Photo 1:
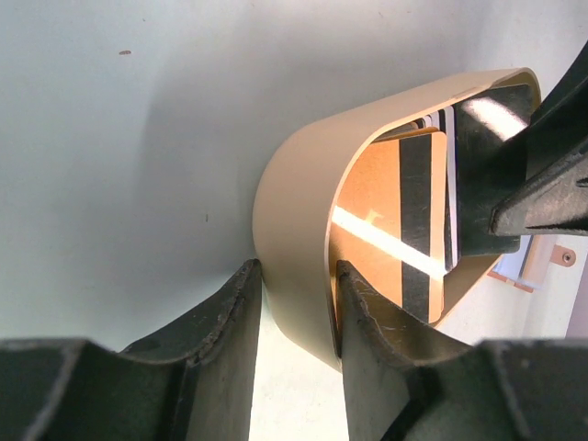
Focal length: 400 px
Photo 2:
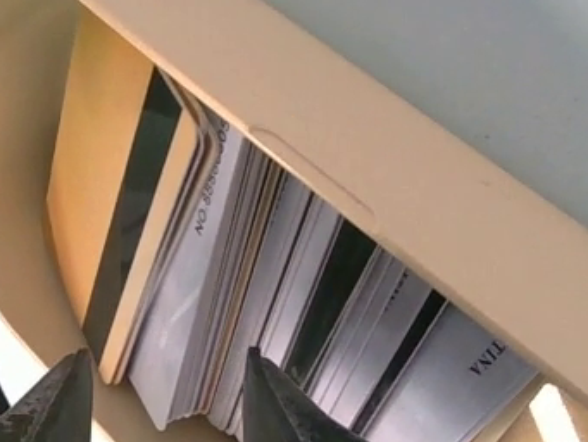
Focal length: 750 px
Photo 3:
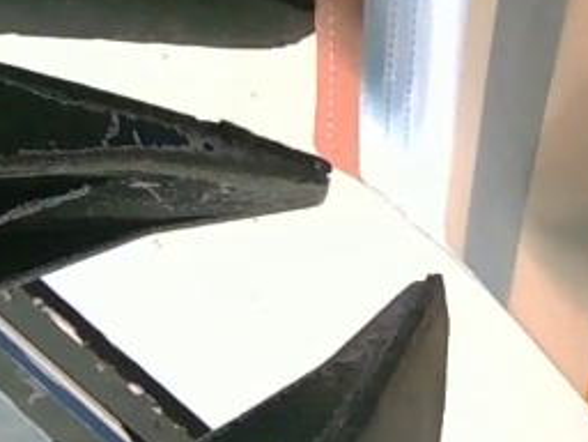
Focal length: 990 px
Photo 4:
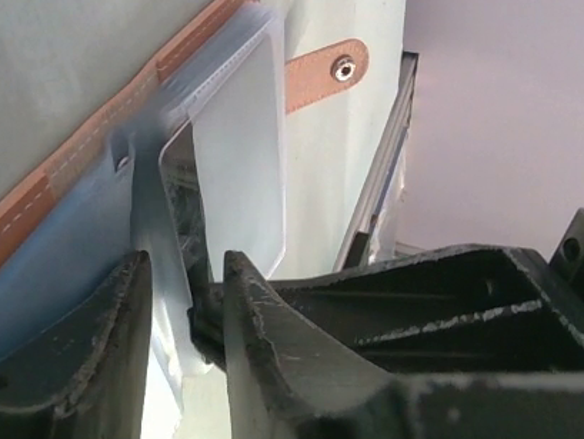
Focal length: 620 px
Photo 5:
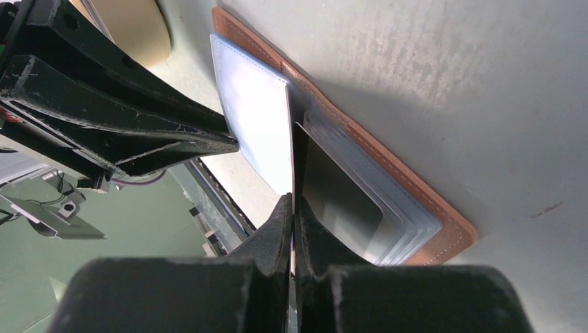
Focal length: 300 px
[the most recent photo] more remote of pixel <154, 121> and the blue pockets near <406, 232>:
pixel <154, 121>
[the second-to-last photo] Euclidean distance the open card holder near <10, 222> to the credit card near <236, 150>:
72 mm
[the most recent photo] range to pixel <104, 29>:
213 mm
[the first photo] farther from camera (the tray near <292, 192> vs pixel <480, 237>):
pixel <480, 237>
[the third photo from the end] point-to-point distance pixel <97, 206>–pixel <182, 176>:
16 mm
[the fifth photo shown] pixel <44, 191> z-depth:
918 mm
